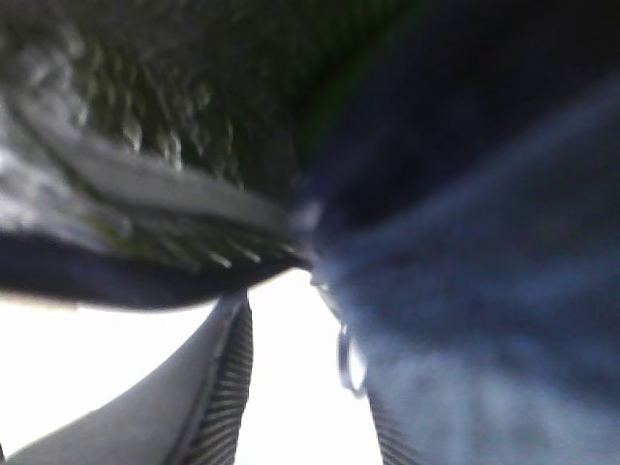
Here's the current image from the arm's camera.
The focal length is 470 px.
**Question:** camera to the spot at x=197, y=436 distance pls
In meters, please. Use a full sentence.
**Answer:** Along the camera's viewing axis, the spot at x=197, y=436 is 0.062 m out.

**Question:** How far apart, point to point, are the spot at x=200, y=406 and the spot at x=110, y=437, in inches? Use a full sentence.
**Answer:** Going straight from the spot at x=200, y=406 to the spot at x=110, y=437 covers 0.5 in.

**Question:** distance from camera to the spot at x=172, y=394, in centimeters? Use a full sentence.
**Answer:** The depth of the spot at x=172, y=394 is 7.3 cm.

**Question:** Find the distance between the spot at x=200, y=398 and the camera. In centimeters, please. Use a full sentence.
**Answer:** Along the camera's viewing axis, the spot at x=200, y=398 is 7.2 cm out.

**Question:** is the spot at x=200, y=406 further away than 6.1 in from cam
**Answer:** No

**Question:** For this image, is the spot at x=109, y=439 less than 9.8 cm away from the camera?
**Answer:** Yes

